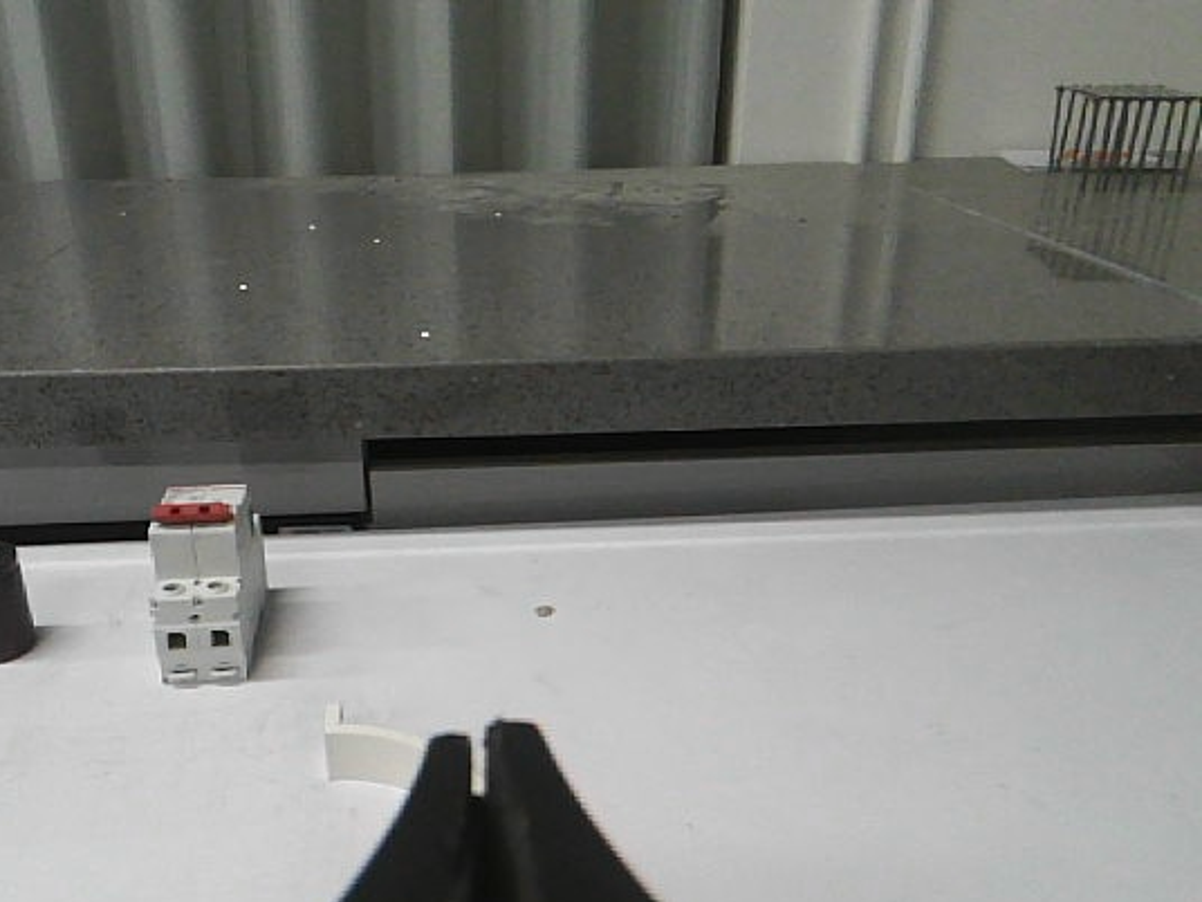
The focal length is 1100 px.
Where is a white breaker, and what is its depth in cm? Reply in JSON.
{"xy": [207, 548], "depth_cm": 45.8}
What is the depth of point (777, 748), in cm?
42.4
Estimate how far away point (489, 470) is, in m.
0.58
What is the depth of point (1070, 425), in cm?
60.4
